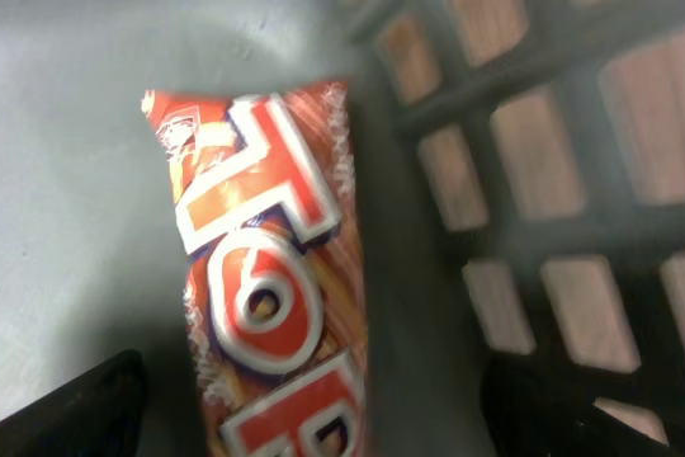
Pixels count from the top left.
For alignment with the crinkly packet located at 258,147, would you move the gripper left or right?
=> left
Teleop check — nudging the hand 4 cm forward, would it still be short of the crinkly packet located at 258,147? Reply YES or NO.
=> NO
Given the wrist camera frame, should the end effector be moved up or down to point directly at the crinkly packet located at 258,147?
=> up
